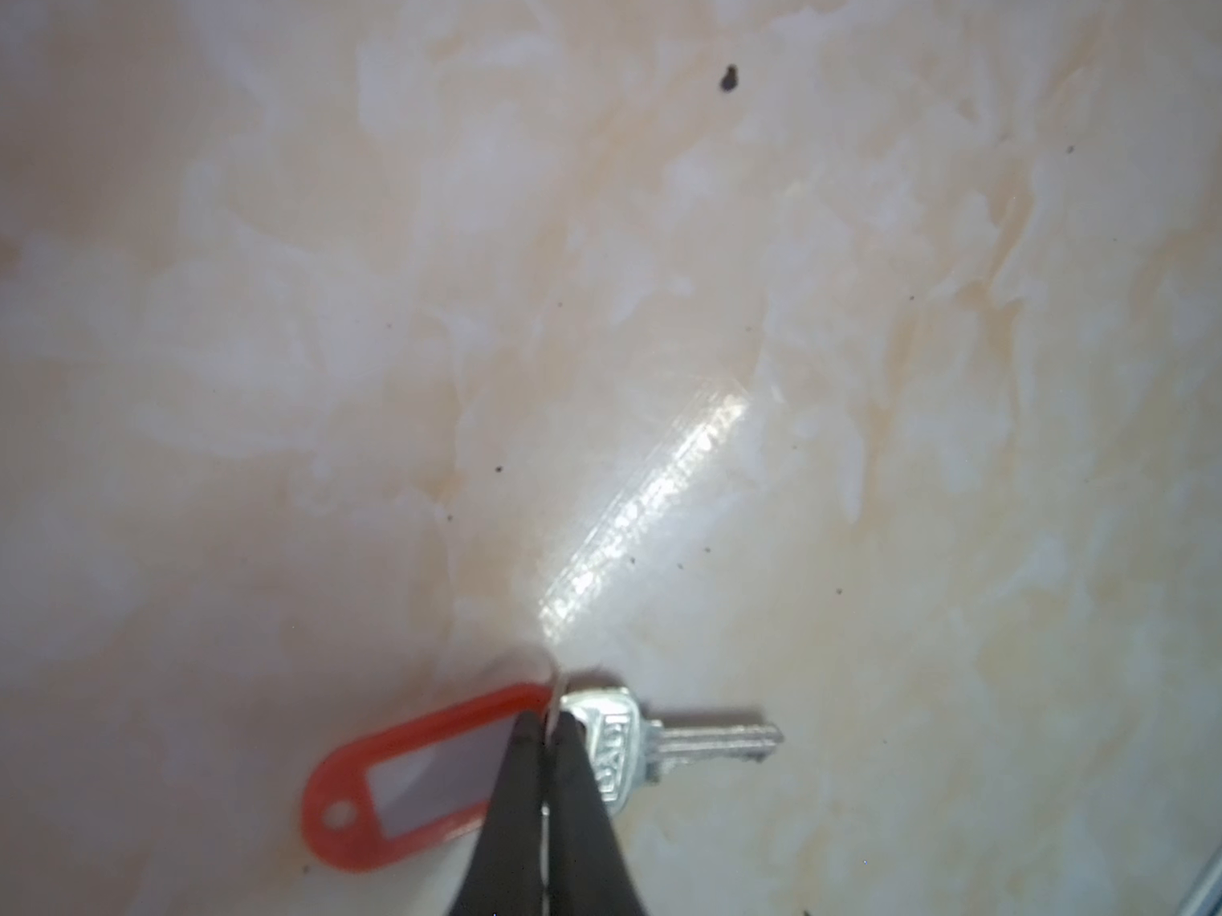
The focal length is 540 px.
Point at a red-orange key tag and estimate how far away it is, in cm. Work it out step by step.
Location: (398, 790)
Edge pixels: (413, 720), (454, 837)
Apparent size = sqrt((454 - 413)^2 + (837 - 720)^2) = 124 px
Real size: about 2.3 cm
Depth = focal length * real size / apparent size = 540 * 2.3 / 124 = 10.0 cm
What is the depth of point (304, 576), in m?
0.088
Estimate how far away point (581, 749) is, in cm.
8.3
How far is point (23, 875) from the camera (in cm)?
8.2
